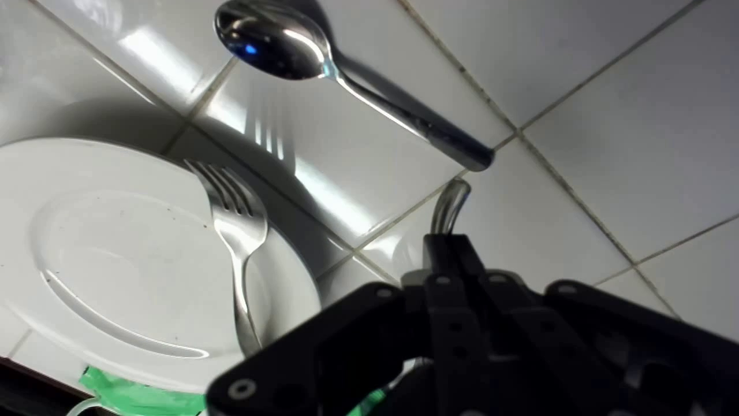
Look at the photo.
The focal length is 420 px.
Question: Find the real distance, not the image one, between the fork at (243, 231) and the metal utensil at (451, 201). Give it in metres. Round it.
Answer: 0.11 metres

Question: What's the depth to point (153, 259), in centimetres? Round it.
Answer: 25 centimetres

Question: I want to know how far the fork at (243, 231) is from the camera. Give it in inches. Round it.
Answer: 8 inches

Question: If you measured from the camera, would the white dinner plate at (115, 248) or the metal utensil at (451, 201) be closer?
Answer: the metal utensil

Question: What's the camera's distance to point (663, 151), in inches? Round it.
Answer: 8 inches

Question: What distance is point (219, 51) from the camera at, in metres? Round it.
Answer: 0.18 metres

